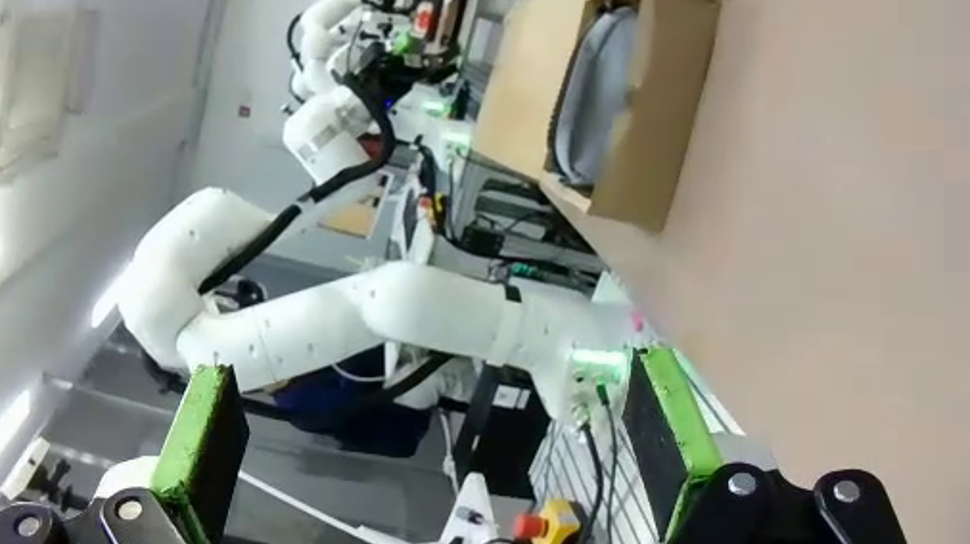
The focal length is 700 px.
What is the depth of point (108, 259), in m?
4.189
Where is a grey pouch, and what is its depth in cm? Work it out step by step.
Pixel: (597, 83)
Endpoints: (567, 181), (623, 6)
Span in pixels = √((623 − 567)² + (181 − 6)²) = 184 px
True span ≈ 20.0 cm
Depth = focal length × true span ÷ span in pixels = 700 × 20.0 ÷ 184 = 76.1 cm
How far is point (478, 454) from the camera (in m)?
2.275
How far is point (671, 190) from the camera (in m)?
0.665
